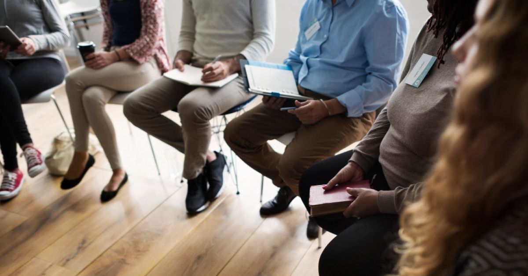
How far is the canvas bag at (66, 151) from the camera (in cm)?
224.2
